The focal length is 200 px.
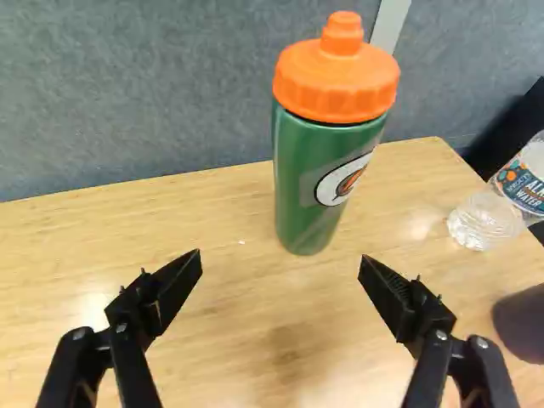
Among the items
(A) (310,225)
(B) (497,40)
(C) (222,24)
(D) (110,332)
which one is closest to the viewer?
(D) (110,332)

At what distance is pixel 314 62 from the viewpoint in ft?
0.338

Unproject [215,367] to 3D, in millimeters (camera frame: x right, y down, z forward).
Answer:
(-63, 152, 199)

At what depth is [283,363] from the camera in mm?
201

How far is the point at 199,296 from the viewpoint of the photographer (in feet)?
0.772

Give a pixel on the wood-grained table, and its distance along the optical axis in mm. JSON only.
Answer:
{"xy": [76, 246], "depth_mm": 269}

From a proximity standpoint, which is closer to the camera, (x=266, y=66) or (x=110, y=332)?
(x=110, y=332)

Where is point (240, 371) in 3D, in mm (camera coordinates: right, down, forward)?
(-38, 154, 197)

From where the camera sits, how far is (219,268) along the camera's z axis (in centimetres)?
25.4

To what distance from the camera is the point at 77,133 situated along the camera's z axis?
27.8 centimetres

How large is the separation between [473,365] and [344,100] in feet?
0.471

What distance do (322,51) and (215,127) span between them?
25.1 centimetres

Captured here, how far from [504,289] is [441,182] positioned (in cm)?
17.1

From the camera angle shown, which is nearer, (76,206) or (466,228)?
(466,228)

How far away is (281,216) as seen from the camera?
0.206 m

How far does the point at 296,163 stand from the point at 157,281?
119 millimetres

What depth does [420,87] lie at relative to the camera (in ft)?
1.106

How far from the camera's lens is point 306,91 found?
0.102 meters
